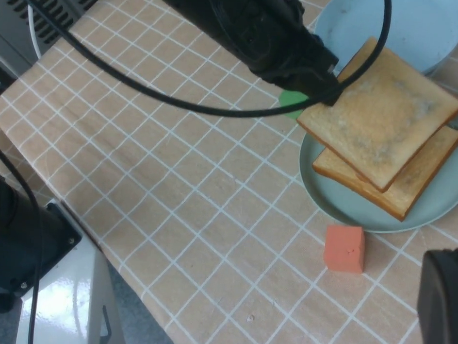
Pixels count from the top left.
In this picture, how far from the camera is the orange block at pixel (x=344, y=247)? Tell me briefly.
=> Roughly 42.0 centimeters from the viewpoint.
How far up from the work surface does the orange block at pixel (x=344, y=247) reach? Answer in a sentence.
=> I'd say 3.4 centimeters.
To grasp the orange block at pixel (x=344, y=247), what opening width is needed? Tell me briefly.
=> Probably around 3.7 centimeters.
